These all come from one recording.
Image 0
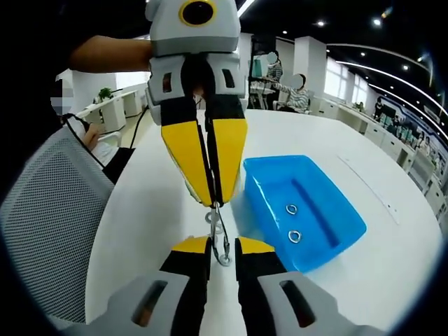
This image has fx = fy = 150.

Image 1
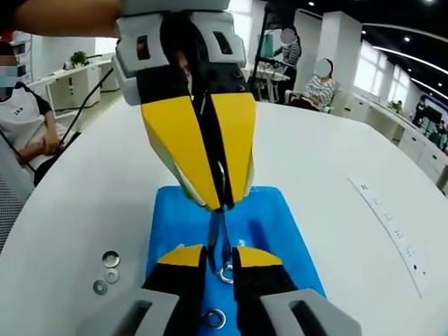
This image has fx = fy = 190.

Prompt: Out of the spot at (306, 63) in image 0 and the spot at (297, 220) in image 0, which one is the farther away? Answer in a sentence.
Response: Of the two, the spot at (306, 63) in image 0 and the spot at (297, 220) in image 0, the farther is the spot at (306, 63) in image 0.

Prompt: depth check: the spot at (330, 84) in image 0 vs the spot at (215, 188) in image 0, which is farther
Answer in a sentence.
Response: Comparing how far the spot at (330, 84) in image 0 and the spot at (215, 188) in image 0 are from the camera, the farther is the spot at (330, 84) in image 0.

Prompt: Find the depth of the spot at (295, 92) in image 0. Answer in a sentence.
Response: Along the camera's viewing axis, the spot at (295, 92) in image 0 is 1.843 metres out.

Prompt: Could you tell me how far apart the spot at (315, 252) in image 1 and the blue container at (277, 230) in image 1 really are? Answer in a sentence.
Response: The spot at (315, 252) in image 1 and the blue container at (277, 230) in image 1 sit about 0.067 metres from each other.

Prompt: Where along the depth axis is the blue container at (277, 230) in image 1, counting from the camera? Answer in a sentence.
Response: The estimated depth of the blue container at (277, 230) in image 1 from the camera is 0.171 metres.

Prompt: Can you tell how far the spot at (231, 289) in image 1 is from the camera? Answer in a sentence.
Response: The distance between the lens and the spot at (231, 289) in image 1 is 0.143 metres.

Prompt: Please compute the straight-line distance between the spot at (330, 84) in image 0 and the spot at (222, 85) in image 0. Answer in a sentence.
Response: From the spot at (330, 84) in image 0 to the spot at (222, 85) in image 0 it is 5.423 metres.

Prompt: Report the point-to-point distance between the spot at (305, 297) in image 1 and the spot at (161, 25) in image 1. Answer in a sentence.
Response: In the real scene, the spot at (305, 297) in image 1 and the spot at (161, 25) in image 1 are separated by 0.161 metres, point to point.

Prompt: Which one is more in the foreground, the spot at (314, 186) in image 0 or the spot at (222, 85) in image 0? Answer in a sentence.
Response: Comparing how far the spot at (314, 186) in image 0 and the spot at (222, 85) in image 0 are from the camera, the nearer is the spot at (222, 85) in image 0.

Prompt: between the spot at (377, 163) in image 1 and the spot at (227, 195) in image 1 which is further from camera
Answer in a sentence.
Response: From the camera's viewpoint, the farther of the spot at (377, 163) in image 1 and the spot at (227, 195) in image 1 is the spot at (377, 163) in image 1.

